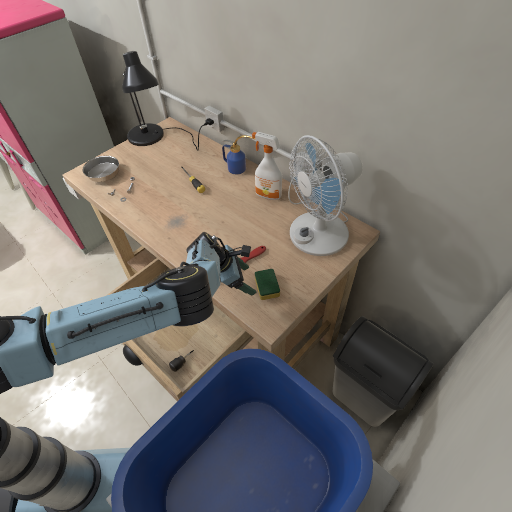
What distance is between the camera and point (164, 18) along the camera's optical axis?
1.514 meters

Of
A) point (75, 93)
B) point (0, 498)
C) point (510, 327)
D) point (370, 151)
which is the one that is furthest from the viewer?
point (75, 93)

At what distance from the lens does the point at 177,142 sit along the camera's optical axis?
1.776 meters

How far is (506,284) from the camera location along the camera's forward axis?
1157 millimetres

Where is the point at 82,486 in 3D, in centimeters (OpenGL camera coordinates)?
(-55.4, -73.6, -122.4)

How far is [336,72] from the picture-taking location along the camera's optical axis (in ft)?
3.702

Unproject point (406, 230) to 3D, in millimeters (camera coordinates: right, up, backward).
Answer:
(512, 87, -1302)

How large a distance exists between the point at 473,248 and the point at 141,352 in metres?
1.059

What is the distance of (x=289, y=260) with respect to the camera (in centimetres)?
131.2

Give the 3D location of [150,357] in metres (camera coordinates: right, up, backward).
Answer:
(-0.327, -0.315, -1.188)

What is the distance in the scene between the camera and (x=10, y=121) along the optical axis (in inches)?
67.94

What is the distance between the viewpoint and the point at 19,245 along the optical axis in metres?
2.511

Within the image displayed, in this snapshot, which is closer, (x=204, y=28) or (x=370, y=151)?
(x=370, y=151)

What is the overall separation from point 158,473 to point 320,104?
3.628 feet

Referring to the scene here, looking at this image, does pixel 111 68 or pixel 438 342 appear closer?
pixel 438 342

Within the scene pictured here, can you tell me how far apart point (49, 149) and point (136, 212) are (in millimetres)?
805

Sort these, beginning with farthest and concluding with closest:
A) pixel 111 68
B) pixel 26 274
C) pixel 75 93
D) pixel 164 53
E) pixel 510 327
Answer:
pixel 26 274
pixel 111 68
pixel 75 93
pixel 164 53
pixel 510 327

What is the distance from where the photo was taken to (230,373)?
73.2 centimetres

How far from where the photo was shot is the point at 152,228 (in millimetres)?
1430

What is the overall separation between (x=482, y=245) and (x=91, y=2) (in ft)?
6.469

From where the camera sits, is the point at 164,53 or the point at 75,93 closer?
the point at 164,53

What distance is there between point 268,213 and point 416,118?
23.97 inches

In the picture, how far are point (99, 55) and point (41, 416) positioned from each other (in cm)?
185.7
